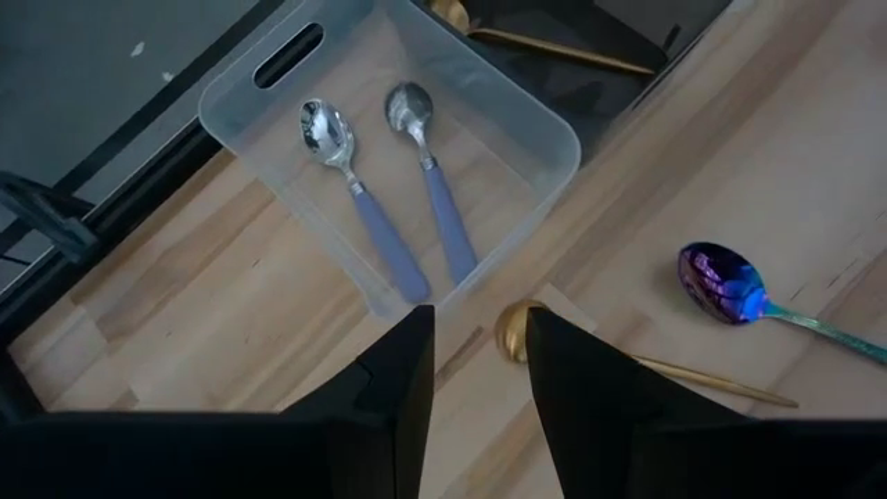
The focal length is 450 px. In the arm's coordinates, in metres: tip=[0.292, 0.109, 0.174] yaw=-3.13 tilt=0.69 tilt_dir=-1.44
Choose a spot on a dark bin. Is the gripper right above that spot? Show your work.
Dark bin: at (556, 50)
Spot straight below the gripper: (493, 378)
Gap right in the image ≈ 0.056 m
Gap up in the image ≈ 0.232 m
Image right, in the arm's axes = (cos(yaw), sin(yaw)) = (cos(-3.13), sin(-3.13)) = (-1.000, -0.012)
Image up, in the arm's axes = (-sin(yaw), cos(yaw)) = (0.012, -1.000)
Move = gap right * image right + gap up * image up = 0.056 * (-1.000, -0.012) + 0.232 * (0.012, -1.000) = (-0.053, -0.233) m
Goal = tip + move = (0.292, 0.109) + (-0.053, -0.233) = (0.239, -0.124) m
Length of the move = sqrt((-0.053)^2 + (-0.233)^2) = 0.239 m
Lined up (within 0.02 m)? 0.239 >= 0.02, so no
